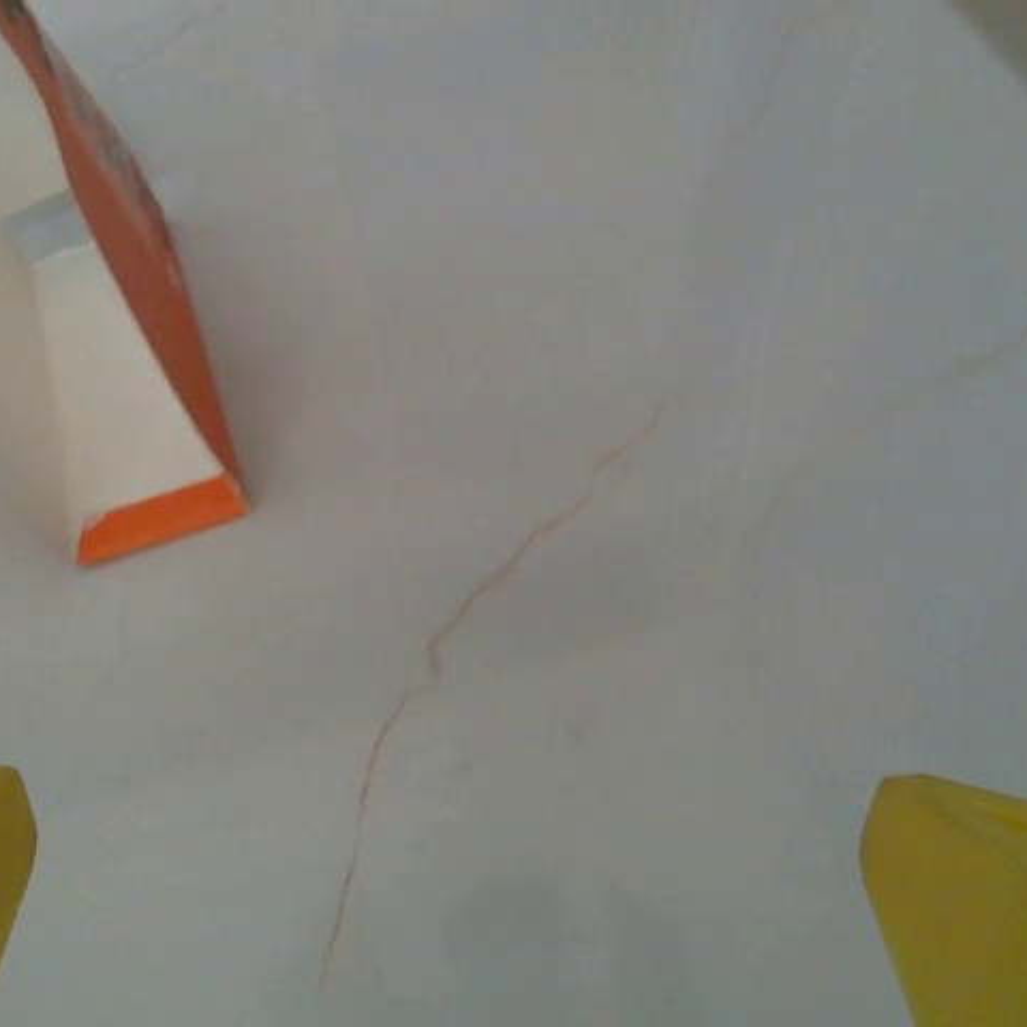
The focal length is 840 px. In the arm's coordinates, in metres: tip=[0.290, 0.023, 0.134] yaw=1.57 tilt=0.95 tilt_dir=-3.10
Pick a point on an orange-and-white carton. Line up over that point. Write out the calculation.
Orange-and-white carton: pixel (75, 322)
Where the gripper would land: (473, 886)
Gap right in the picture ≈ -0.132 m
Gap up in the picture ≈ 0.174 m
Picture right, in the arm's axes = (cos(yaw), sin(yaw)) = (cos(1.57), sin(1.57)) = (0.001, 1.000)
Picture up, in the arm's axes = (-sin(yaw), cos(yaw)) = (-1.000, 0.001)
Move = gap right * picture right + gap up * picture up = -0.132 * (0.001, 1.000) + 0.174 * (-1.000, 0.001) = (-0.174, -0.132) m
New position = tip + move = (0.290, 0.023) + (-0.174, -0.132) = (0.116, -0.109) m
Distance to move = sqrt((-0.174)^2 + (-0.132)^2) = 0.218 m
Lined up to begin with (within 0.02 m)? 0.218 >= 0.02, so no
